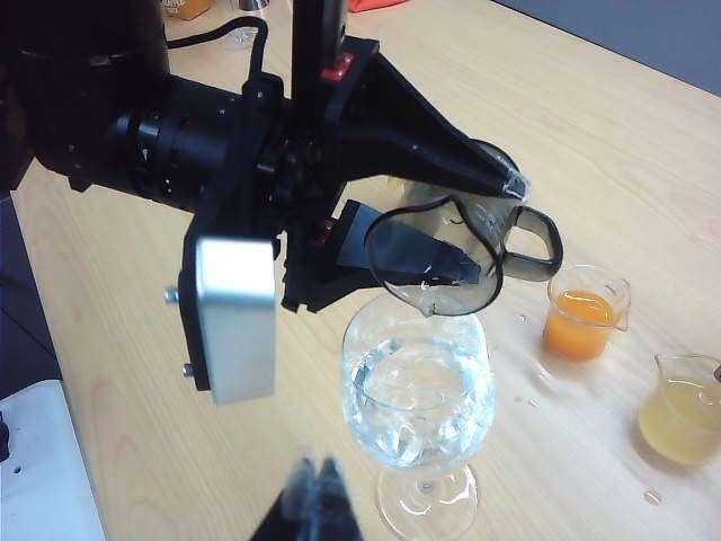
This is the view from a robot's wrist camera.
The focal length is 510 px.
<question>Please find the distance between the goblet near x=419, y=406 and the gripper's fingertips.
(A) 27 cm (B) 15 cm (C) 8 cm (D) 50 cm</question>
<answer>(B)</answer>
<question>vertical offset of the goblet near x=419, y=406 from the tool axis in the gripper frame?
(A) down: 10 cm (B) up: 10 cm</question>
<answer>(A)</answer>
